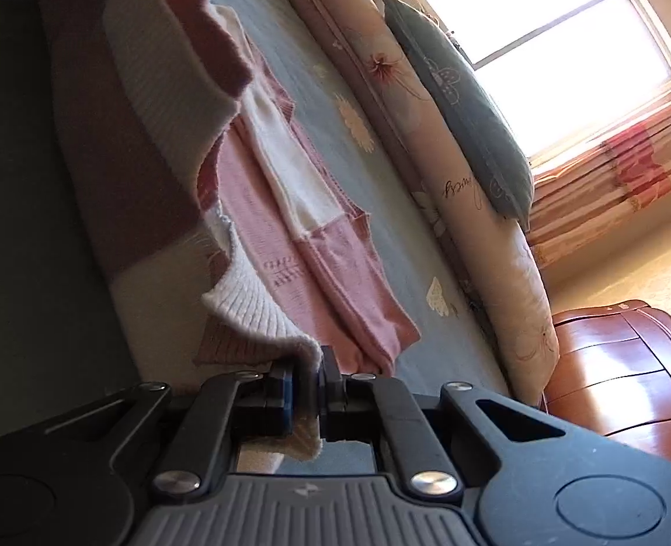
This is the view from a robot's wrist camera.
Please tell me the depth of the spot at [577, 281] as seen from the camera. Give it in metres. Roughly 2.241 m.
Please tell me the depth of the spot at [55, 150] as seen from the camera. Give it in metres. Roughly 0.189 m.
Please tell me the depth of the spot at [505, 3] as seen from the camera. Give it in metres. Roughly 2.166 m.
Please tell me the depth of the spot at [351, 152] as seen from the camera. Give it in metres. Roughly 0.711 m.
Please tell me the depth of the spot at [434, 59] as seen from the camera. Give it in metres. Roughly 0.974 m.
